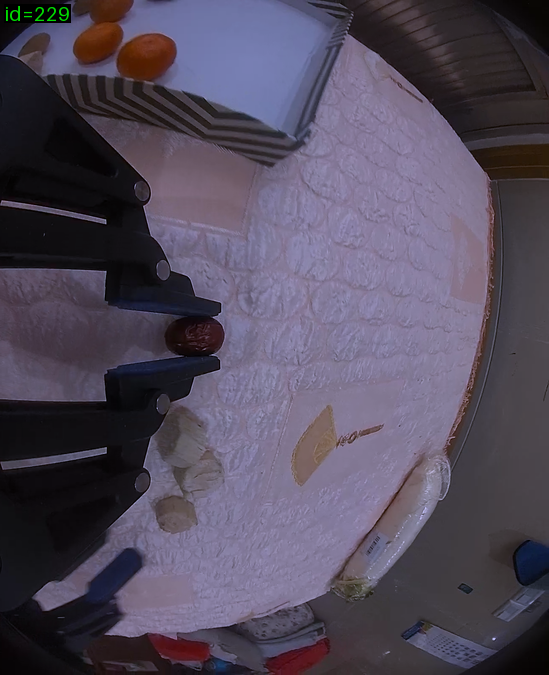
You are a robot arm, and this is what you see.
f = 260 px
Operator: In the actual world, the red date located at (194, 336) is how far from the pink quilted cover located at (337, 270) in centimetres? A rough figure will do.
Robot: 10
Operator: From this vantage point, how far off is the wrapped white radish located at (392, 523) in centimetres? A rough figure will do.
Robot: 26
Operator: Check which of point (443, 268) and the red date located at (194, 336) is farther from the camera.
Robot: point (443, 268)
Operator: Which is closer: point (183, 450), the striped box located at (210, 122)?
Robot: striped box located at (210, 122)
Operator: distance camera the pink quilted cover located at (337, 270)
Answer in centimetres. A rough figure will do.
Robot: 16
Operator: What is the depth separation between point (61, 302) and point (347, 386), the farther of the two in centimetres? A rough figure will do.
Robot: 10
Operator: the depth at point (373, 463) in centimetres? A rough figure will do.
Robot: 24
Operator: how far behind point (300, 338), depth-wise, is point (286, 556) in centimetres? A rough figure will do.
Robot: 6
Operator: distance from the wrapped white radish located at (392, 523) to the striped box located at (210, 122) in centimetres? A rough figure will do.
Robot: 45
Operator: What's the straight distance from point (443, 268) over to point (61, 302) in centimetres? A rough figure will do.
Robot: 32
